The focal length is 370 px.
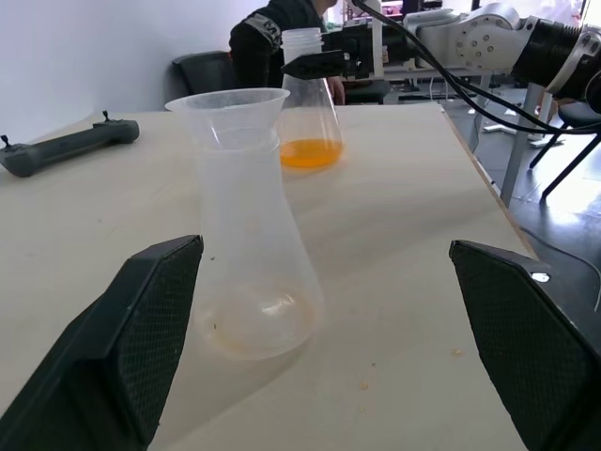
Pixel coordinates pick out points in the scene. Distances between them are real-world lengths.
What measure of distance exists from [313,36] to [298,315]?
0.291 m

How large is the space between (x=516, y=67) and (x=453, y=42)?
0.065 meters

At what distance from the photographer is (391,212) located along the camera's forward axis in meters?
0.377

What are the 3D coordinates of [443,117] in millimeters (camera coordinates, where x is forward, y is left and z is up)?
(677, -263, 197)

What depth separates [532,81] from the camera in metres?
0.361

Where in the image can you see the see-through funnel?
(227, 108)

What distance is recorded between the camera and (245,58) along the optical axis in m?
0.923

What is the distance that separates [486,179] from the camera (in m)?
0.423

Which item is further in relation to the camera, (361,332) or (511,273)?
(361,332)

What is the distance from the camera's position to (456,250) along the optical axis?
0.338 feet

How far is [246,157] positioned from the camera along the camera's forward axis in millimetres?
163

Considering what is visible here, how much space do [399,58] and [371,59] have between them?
0.030 metres

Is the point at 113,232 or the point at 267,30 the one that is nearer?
the point at 113,232

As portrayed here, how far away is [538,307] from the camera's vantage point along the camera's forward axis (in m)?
0.067

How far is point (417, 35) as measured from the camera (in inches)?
14.50

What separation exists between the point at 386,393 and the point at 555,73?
334mm

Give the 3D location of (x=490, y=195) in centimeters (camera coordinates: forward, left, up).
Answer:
(39.5, -20.4, 3.1)

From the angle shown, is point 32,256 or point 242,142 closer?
point 242,142
